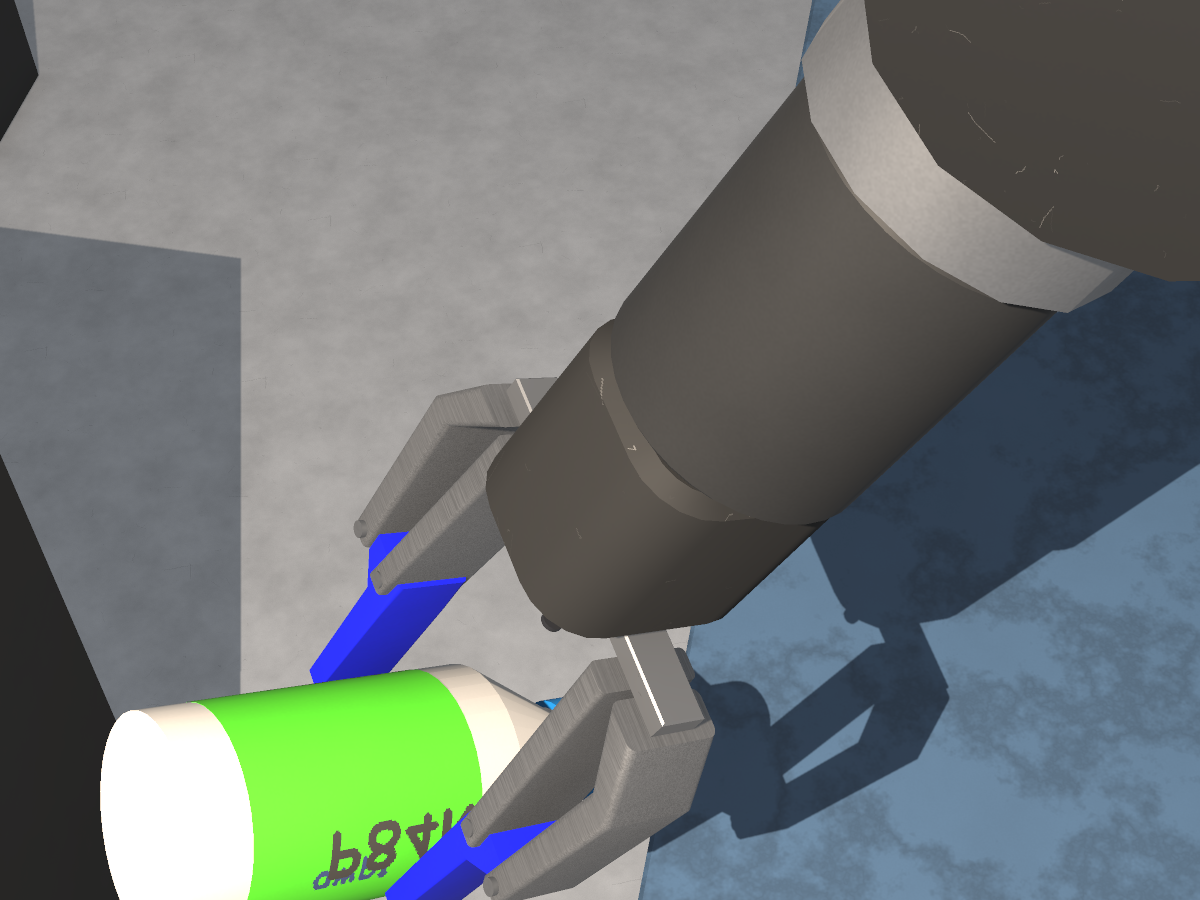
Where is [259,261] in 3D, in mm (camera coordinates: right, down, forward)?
(-415, -230, 2274)

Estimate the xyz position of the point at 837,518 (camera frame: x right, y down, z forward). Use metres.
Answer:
(0.110, 0.032, 0.862)

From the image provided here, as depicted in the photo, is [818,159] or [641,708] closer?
[818,159]

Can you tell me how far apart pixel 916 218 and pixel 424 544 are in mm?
191

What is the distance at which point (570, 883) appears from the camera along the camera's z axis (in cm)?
44.4

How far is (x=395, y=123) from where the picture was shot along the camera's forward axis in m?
2.43

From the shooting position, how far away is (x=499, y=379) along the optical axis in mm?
2149

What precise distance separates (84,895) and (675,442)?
104.3 cm

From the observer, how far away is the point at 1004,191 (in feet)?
0.92

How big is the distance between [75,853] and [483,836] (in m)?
0.89

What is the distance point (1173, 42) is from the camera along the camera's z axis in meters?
0.25

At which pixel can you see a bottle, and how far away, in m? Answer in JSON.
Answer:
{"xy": [303, 784], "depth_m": 0.456}

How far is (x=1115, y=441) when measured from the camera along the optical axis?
2.910 ft

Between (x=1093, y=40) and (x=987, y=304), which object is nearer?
(x=1093, y=40)

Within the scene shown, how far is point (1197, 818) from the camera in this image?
763 mm

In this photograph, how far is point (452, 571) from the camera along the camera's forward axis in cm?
47.4

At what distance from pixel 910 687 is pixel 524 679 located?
44.12 inches

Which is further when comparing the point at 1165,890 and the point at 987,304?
the point at 1165,890
